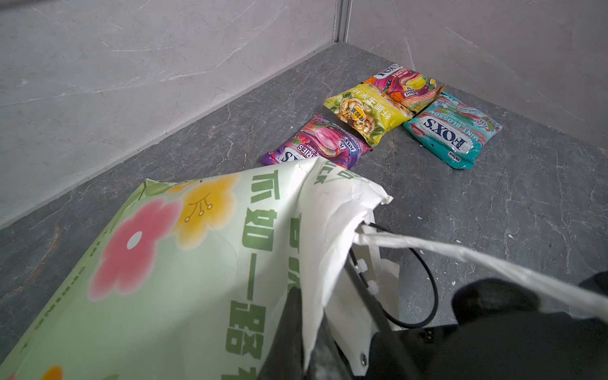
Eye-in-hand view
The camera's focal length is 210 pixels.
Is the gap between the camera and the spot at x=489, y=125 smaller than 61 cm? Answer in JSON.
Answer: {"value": true}
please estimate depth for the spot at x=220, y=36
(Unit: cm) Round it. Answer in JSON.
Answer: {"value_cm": 44}
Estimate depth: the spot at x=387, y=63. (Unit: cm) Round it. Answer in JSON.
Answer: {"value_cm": 59}
